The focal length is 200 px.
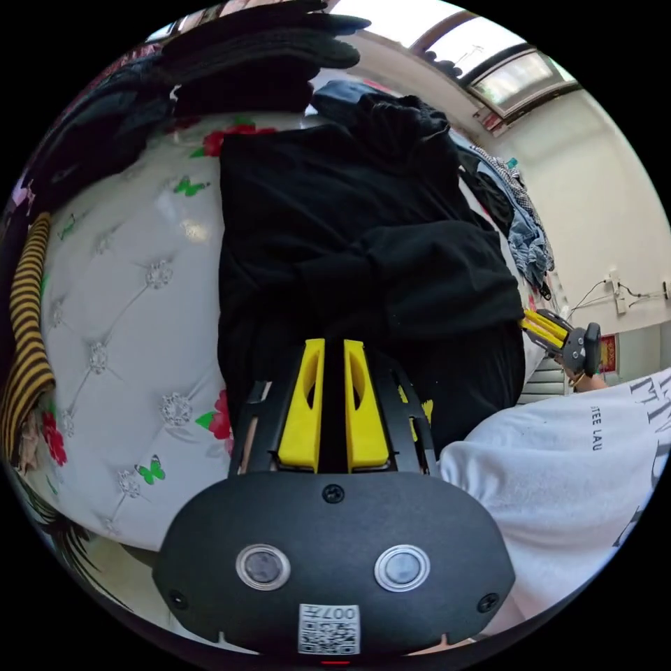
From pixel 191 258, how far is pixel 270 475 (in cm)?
20.3

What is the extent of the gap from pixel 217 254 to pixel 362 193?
190 mm

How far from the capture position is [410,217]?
0.238 metres

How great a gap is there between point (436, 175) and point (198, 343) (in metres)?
0.467

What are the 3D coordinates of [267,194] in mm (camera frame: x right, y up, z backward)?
(-72, 150, -162)

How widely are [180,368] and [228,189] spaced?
196mm

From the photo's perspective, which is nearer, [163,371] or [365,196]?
[163,371]

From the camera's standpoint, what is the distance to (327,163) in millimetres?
202

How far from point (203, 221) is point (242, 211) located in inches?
1.94

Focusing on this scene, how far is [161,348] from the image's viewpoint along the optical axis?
0.135m

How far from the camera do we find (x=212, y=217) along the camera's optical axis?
165 millimetres

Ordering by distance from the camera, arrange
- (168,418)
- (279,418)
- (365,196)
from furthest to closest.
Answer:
(365,196), (168,418), (279,418)

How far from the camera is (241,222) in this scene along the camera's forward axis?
162 millimetres

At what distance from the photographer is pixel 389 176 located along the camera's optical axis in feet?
0.784

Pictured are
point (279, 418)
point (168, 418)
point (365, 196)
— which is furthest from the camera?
point (365, 196)

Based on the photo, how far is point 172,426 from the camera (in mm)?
129

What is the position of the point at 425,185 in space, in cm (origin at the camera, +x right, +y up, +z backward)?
(15.5, 27.2, -26.0)

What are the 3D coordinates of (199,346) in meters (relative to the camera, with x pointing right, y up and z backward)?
(-0.122, -0.005, -0.150)

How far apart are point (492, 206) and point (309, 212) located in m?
0.715

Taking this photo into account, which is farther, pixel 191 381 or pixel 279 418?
pixel 191 381

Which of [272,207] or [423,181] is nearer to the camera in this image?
[272,207]

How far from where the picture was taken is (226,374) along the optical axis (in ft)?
0.496

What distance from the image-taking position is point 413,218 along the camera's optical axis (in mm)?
240
